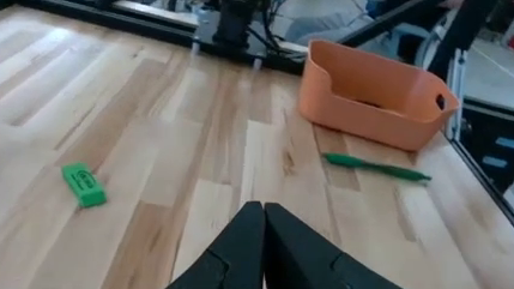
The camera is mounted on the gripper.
Which half of a non-mirrored copy of this photo contains the green eraser, right or left?
A. right
B. left
=> B.
Which way should the camera turn, right or left, for the green eraser to leave the frame before whatever is at the centre of the current view does?
A. left
B. right
=> B.
